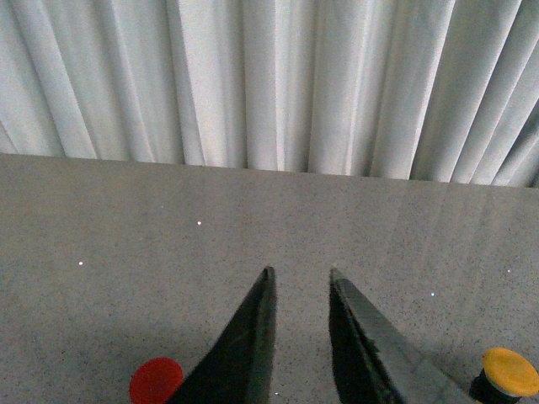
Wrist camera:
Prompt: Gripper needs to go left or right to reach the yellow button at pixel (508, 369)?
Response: right

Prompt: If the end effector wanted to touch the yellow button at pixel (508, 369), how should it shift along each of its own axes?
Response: 174 mm right; 167 mm down; 81 mm forward

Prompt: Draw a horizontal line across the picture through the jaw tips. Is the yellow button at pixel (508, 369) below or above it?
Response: below

